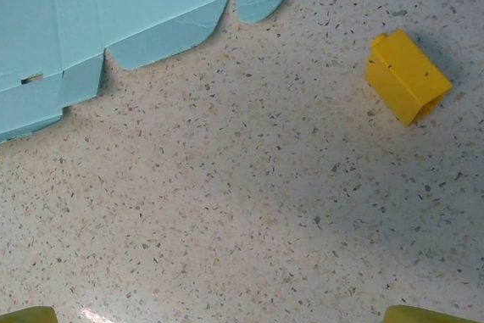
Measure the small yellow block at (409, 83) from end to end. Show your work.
True size ≈ 4.5 cm
Edges: (372, 43), (432, 108)
Apparent size = √((432 − 372)² + (108 − 43)²) = 88 px
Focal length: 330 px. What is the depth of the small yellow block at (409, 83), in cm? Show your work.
Distance from the camera = focal length × true size / apparent size = 330 × 4.5 / 88 = 16.9 cm
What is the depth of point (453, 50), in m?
0.179
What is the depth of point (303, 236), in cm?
19.1
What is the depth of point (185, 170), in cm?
21.8
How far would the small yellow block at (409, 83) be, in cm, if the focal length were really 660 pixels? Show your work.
Distance from the camera = focal length × true size / apparent size = 660 × 4.5 / 88 = 33.8 cm
